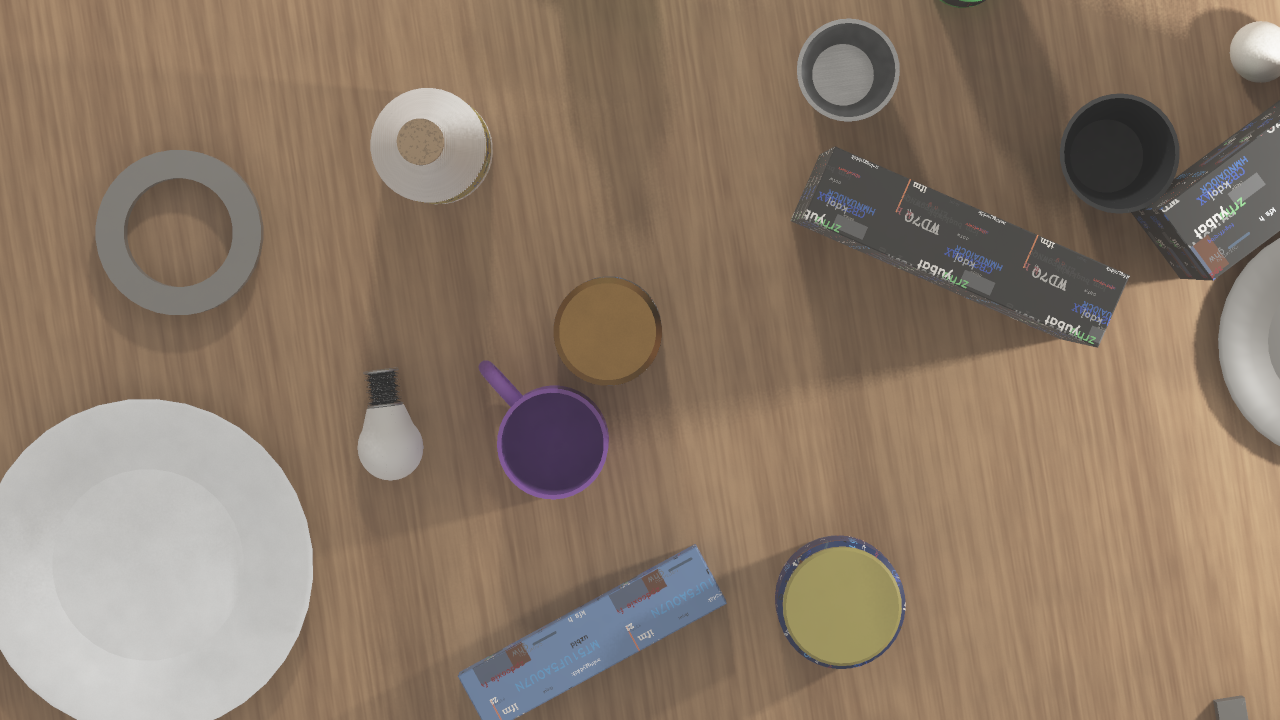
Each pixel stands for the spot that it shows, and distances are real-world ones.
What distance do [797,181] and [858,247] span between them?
15.1cm

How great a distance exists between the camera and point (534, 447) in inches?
145.45

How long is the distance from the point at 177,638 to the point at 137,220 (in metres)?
0.294

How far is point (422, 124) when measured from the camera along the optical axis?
3.393 meters

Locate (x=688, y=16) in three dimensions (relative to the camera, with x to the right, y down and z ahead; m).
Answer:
(0.034, -0.240, 3.692)

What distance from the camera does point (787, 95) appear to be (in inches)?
145.38

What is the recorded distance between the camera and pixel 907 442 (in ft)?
12.132

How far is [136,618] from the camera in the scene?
369.7 centimetres

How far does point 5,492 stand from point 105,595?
0.101 meters

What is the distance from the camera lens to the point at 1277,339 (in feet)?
12.112

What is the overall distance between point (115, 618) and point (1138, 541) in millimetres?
719

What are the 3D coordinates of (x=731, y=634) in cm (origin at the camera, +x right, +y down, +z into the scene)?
(6.4, 19.3, 370.1)

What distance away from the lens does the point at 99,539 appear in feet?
12.127

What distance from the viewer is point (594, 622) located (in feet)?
12.017
